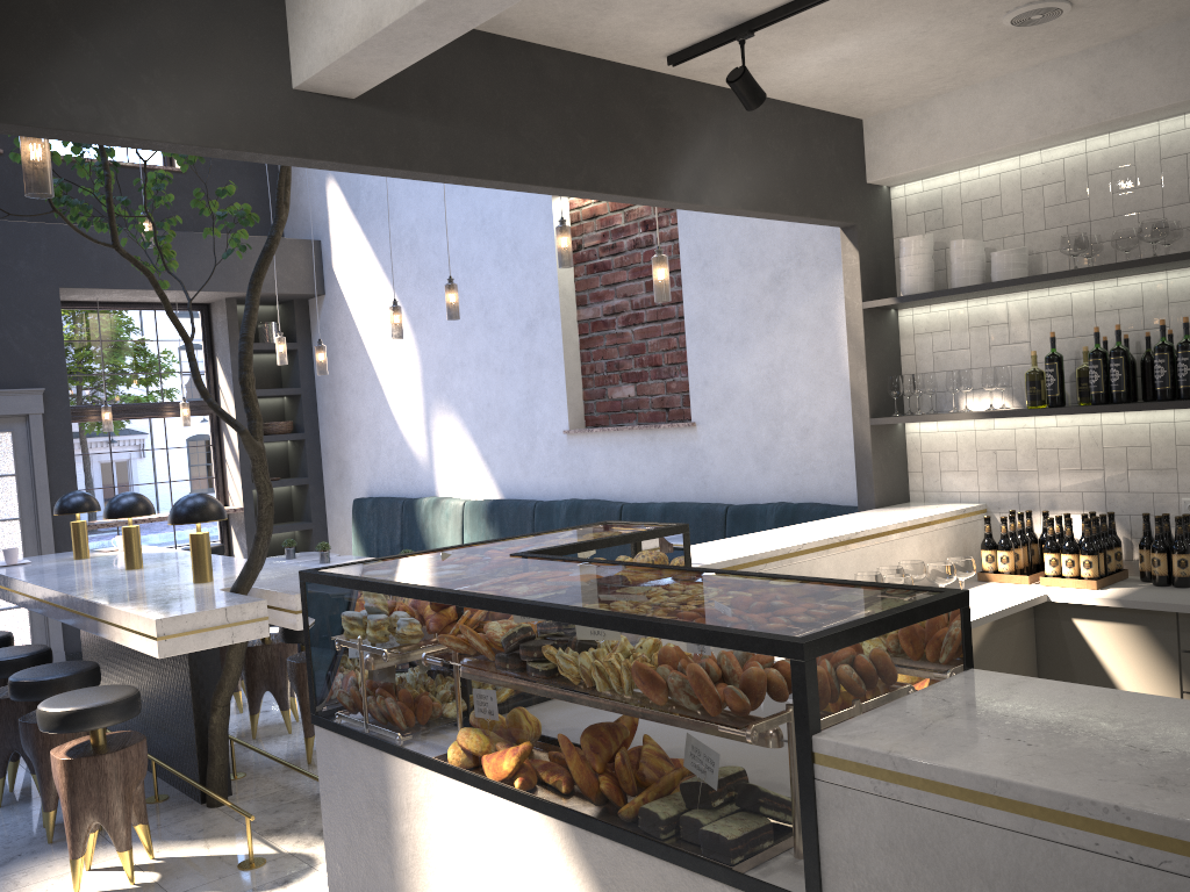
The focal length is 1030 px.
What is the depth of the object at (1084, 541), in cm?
429.7
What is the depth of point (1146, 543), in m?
4.150
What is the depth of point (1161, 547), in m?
4.045
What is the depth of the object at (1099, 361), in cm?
421.8
